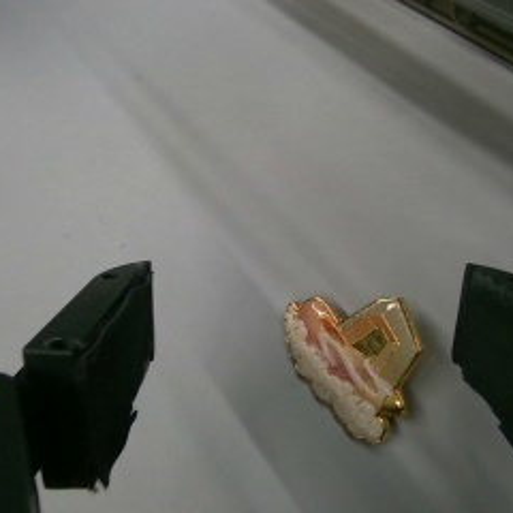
From the lens, the small gold pin is about 10.9 cm away.
The physical width of the small gold pin comes out to 2.7 cm.
